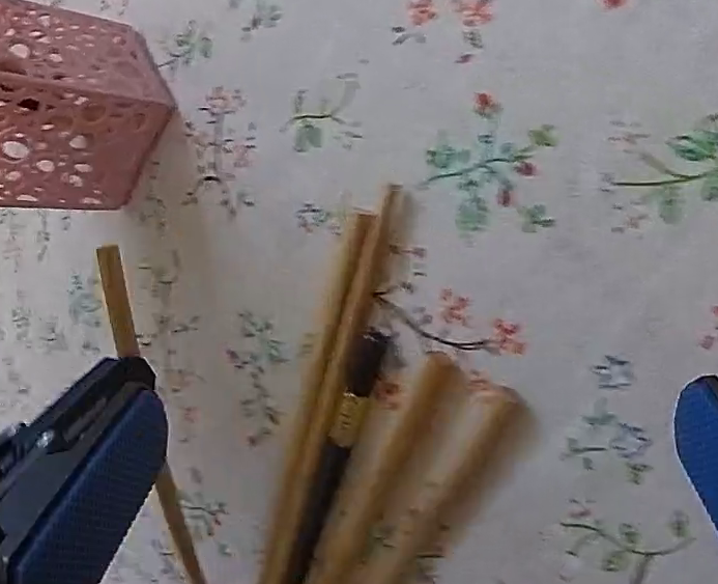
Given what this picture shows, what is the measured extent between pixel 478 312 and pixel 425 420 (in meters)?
0.038

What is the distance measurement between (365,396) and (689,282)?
4.17 inches

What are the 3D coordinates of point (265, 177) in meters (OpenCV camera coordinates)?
(-0.035, -0.041, 0.231)

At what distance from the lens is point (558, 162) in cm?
16.1

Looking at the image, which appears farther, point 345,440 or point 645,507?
point 345,440

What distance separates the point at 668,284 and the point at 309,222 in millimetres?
122

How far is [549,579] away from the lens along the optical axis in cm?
17.0

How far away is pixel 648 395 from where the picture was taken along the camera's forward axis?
5.89 inches

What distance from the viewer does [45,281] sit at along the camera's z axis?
0.369m

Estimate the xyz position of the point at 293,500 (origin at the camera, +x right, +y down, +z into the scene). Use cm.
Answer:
(-2.5, 7.7, 22.8)

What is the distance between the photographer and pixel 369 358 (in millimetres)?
201

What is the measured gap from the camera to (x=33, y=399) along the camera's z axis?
39.7 centimetres

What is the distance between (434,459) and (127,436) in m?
0.114

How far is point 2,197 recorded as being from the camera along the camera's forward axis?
0.822 feet

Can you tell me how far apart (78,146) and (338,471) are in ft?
0.564

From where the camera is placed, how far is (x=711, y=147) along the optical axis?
13.4 cm

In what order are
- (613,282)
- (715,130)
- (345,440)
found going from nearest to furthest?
(715,130) < (613,282) < (345,440)

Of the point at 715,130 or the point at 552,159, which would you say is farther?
the point at 552,159

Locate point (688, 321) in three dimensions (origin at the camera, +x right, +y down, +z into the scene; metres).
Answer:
(0.080, 0.009, 0.142)

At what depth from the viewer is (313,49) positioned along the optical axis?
0.214m

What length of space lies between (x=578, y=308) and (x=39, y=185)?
0.229 metres

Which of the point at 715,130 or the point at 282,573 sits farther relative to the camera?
the point at 282,573

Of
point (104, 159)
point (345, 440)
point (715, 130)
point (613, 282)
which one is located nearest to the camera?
point (715, 130)
